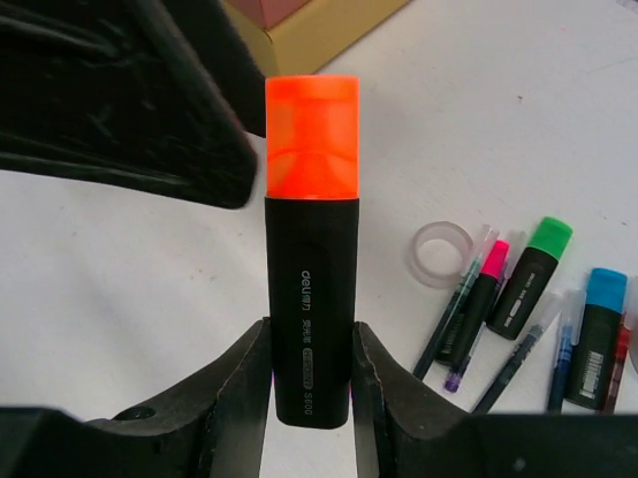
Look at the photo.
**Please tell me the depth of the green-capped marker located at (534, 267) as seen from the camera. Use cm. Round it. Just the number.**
34

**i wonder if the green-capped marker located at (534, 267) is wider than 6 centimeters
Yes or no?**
No

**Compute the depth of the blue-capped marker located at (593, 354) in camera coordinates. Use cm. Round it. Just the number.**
32

